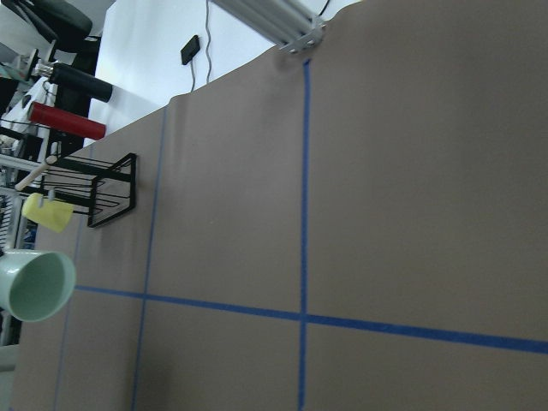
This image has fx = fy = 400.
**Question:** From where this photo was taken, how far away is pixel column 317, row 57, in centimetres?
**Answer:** approximately 55 cm

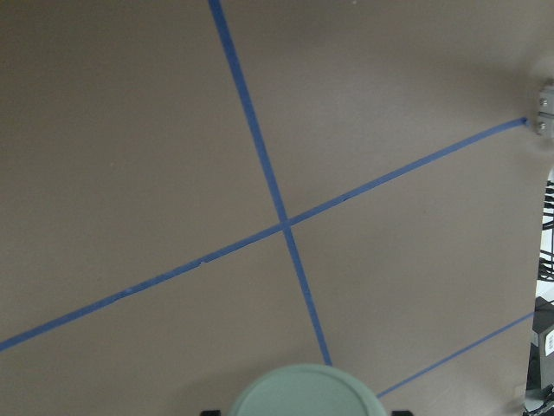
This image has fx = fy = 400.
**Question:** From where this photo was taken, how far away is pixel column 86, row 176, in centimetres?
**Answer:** approximately 37 cm

